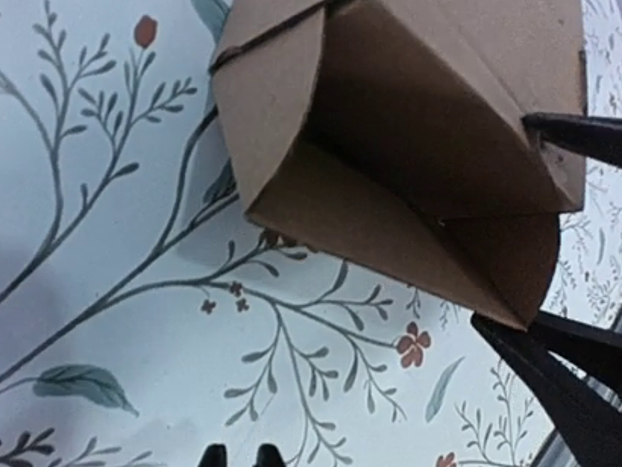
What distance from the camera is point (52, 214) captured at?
107 millimetres

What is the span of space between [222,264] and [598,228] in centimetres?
29.8

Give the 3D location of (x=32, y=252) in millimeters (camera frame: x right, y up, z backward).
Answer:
(-62, -5, -104)

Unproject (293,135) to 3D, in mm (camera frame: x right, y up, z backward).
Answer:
(-3, 18, -93)

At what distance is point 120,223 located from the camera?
118 mm

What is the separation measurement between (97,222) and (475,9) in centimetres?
10.7

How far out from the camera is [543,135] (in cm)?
13.0

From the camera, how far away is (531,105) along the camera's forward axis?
13.5 centimetres

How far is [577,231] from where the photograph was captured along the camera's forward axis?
299mm

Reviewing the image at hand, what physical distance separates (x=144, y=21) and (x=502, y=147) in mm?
102

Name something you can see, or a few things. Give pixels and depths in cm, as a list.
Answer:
- paper box [413,43]: 10.4 cm

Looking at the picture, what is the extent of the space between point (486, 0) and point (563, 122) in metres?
0.038

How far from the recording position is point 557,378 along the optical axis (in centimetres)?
13.7

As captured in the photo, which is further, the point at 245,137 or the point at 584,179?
the point at 584,179

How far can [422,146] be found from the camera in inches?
5.55

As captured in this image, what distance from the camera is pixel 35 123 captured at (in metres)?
0.105

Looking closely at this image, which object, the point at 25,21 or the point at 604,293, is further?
the point at 604,293
